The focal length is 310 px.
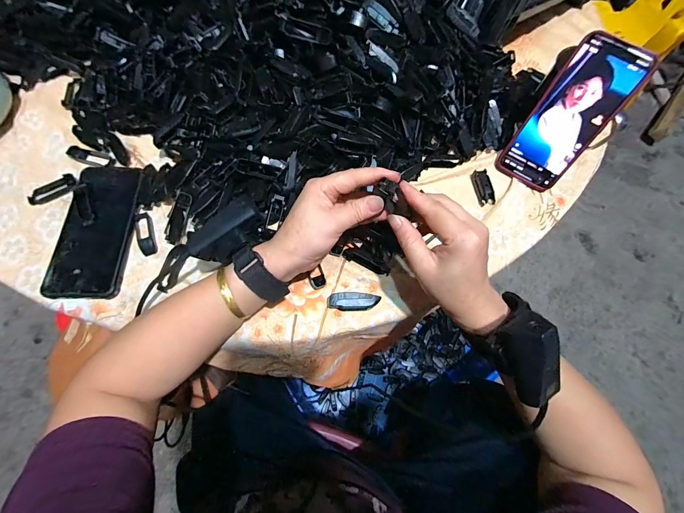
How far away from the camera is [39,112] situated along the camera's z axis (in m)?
0.428

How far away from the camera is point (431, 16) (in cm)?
39.2

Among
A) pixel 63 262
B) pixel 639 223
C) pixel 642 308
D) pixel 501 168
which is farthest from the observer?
pixel 639 223

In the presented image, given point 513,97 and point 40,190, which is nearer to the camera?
point 40,190

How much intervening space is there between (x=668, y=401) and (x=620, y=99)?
1304 mm

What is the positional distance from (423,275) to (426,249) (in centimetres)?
2.2

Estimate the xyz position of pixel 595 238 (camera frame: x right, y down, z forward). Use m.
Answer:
(1.068, -0.076, 1.324)

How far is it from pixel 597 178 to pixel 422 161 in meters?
1.622

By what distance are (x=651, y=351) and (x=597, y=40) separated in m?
1.329

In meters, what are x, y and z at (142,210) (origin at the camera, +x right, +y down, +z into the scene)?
(-0.241, -0.055, 0.381)

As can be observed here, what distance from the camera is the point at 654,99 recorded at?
1.618m

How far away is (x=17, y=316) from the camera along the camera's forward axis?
1112mm

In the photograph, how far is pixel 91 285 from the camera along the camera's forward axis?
13.40 inches

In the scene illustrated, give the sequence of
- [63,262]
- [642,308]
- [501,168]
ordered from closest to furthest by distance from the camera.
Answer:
[63,262] → [501,168] → [642,308]

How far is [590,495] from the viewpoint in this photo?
26.4cm

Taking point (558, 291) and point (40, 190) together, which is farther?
point (558, 291)

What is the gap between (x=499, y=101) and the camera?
0.436 meters

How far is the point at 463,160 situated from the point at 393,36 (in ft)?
0.569

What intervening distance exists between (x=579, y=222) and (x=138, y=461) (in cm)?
162.3

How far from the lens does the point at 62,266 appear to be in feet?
1.137

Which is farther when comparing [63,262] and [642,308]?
[642,308]

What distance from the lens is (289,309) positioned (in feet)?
1.135

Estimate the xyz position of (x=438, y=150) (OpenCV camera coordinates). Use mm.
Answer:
(130, -143, 425)
